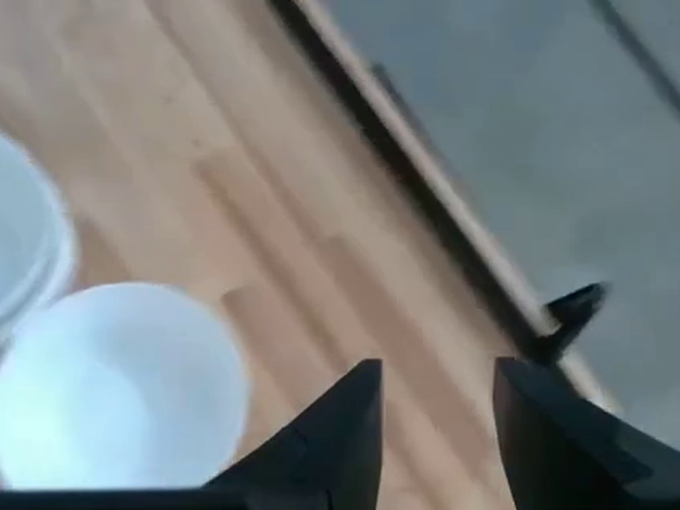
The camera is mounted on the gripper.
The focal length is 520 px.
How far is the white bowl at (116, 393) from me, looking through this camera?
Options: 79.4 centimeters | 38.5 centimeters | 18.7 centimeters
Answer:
38.5 centimeters
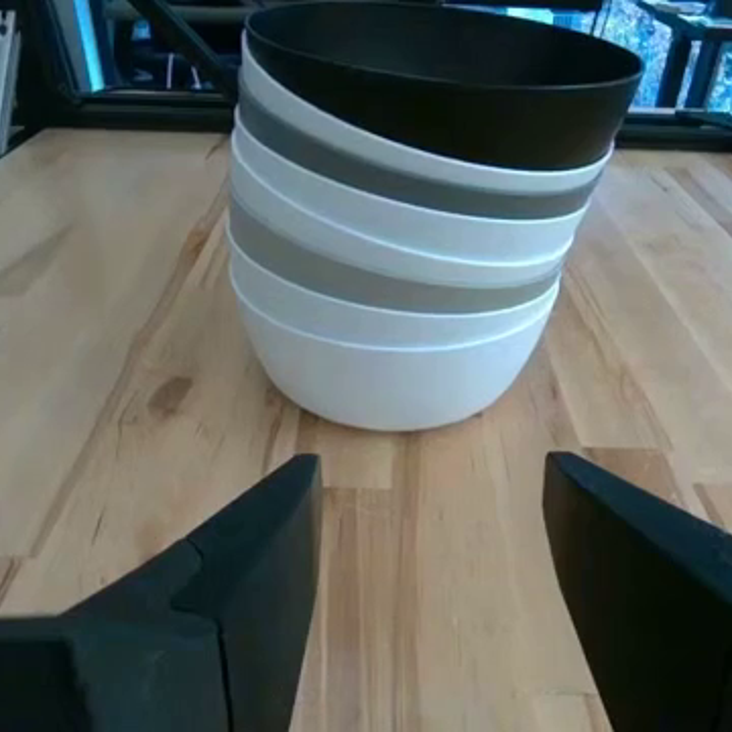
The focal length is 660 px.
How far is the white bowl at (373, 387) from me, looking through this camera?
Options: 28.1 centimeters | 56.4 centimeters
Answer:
28.1 centimeters
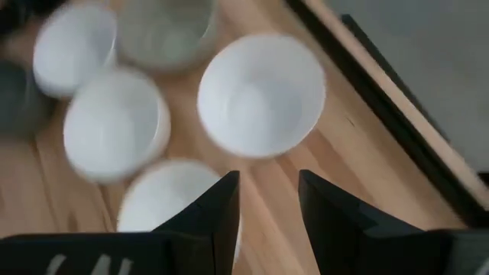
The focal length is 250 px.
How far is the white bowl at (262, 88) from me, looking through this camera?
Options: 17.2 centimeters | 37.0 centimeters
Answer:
37.0 centimeters
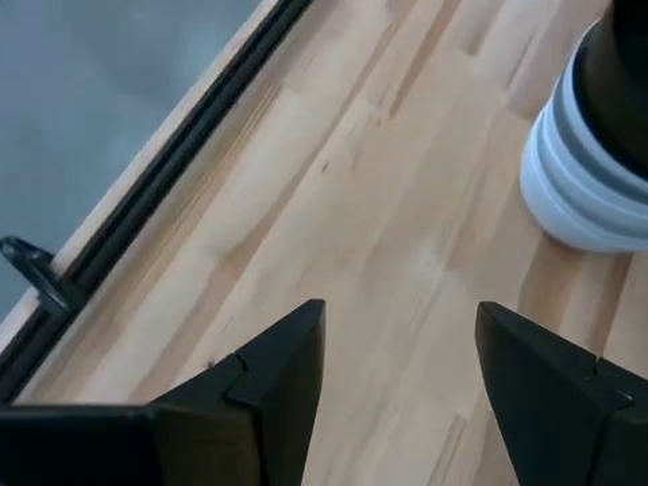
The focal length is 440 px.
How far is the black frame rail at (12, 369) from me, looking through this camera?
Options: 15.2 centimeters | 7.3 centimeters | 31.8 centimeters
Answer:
31.8 centimeters
